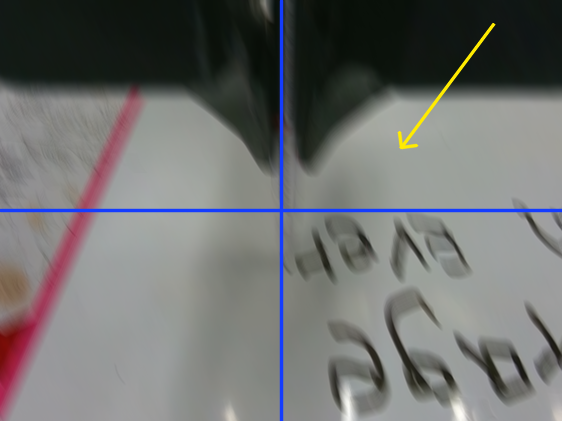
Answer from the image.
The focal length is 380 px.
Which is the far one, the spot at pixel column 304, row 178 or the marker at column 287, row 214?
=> The spot at pixel column 304, row 178.
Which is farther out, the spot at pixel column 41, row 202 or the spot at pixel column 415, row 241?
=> The spot at pixel column 41, row 202.
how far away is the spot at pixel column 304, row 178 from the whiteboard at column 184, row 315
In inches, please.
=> 4.1 inches.
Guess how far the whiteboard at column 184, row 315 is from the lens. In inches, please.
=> 6.7 inches.
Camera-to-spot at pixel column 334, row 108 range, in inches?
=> 3.4 inches.
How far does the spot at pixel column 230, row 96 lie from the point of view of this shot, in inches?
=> 3.1 inches.
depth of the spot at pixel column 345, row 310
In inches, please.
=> 6.6 inches.
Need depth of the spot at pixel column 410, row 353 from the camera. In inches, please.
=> 6.0 inches.
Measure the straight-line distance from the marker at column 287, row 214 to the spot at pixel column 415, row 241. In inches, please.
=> 3.1 inches.
